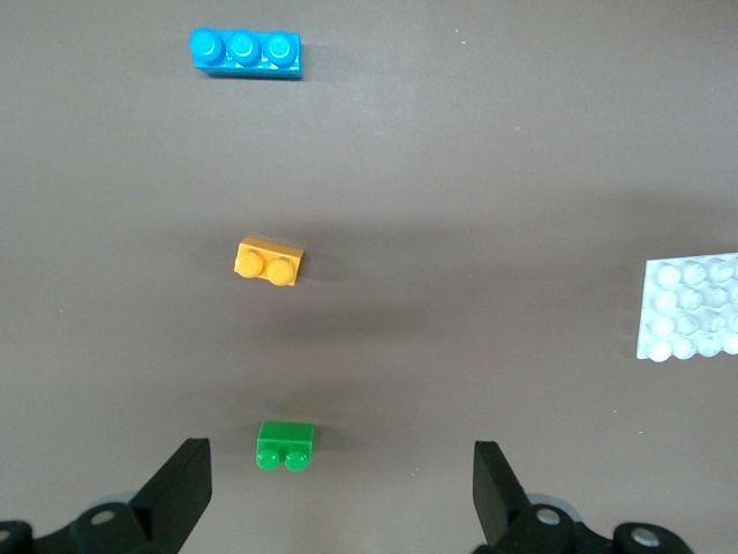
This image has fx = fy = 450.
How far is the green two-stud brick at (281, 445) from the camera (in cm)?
51.5
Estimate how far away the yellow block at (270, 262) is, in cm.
44.3
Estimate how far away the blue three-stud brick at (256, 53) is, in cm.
39.2
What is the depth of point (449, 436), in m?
0.57
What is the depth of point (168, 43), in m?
0.42
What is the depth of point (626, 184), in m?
0.49
